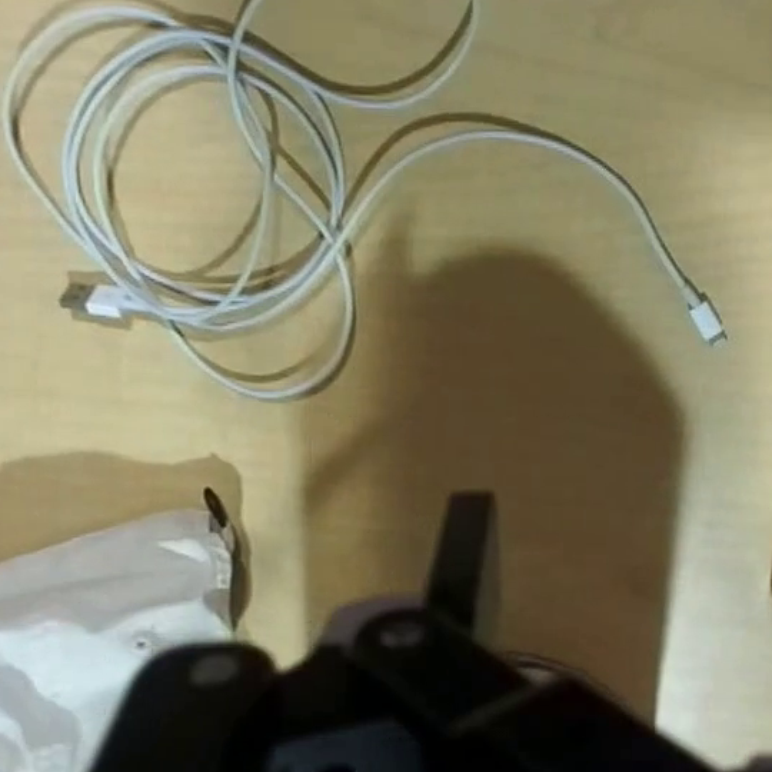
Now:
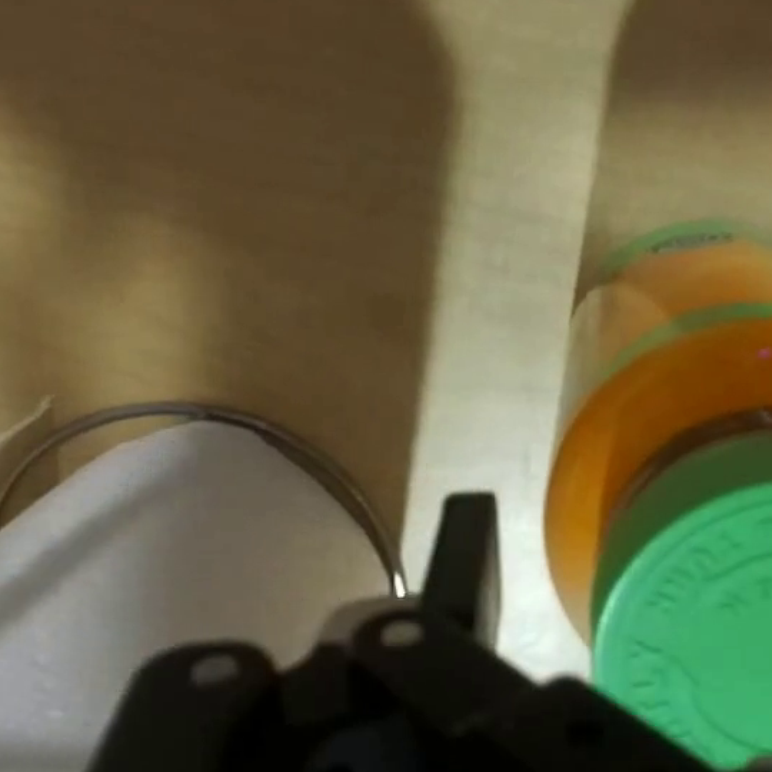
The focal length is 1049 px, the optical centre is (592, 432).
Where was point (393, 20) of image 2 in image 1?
[641, 388]
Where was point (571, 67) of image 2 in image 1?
[765, 407]
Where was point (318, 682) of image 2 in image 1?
on the gripper
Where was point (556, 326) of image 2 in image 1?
[761, 578]
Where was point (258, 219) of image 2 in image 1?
[546, 525]
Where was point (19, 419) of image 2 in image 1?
hidden
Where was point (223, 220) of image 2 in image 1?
[521, 528]
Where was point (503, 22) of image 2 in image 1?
[717, 382]
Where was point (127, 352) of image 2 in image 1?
hidden
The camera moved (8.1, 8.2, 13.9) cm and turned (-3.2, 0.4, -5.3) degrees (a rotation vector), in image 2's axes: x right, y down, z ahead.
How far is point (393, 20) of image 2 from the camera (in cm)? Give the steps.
Match in image 1: (641, 388)
Lens distortion: small
Corrected for the turn = (641, 388) rotated by (3.2, -0.4, 5.3) degrees = (640, 334)
Parallax in y = 334 − 20 = 314 px
Pixels from centre = 334 − 432 = -98 px
Depth = (focal length × move down − pixels from centre × move ahead) ÷ parallax = (1049 × 8.2 − (-98) × 13.9) ÷ 314 = (8601.8 − (-1362.2)) ÷ 314 = 9964 ÷ 314 = 31.7 cm
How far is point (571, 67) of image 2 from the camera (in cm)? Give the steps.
Match in image 1: (765, 407)
Lens distortion: small
Corrected for the turn = (765, 407) rotated by (3.2, -0.4, 5.3) degrees = (762, 364)
Parallax in y = 364 − 67 = 297 px
Pixels from centre = 364 − 432 = -68 px
Depth = (focal length × move down − pixels from centre × move ahead) ÷ parallax = (1049 × 8.2 − (-68) × 13.9) ÷ 297 = (8601.8 − (-945.2)) ÷ 297 = 9547 ÷ 297 = 32.1 cm
